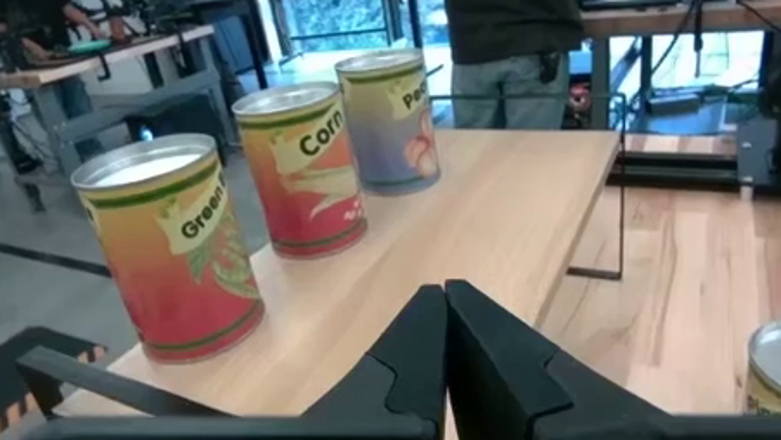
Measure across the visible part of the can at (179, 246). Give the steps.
Physical size ≈ 6.0 cm
Endpoints: (111, 269), (237, 227)
Apparent size = √((237 − 111)² + (269 − 227)²) = 133 px
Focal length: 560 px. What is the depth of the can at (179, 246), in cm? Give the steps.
Distance = focal length × physical size / apparent size = 560 × 6.0 / 133 = 25.3 cm
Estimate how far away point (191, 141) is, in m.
0.29
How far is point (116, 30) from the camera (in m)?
3.25
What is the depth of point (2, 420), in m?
1.75
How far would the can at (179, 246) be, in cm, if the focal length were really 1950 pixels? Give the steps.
Distance = focal length × physical size / apparent size = 1950 × 6.0 / 133 = 88.0 cm
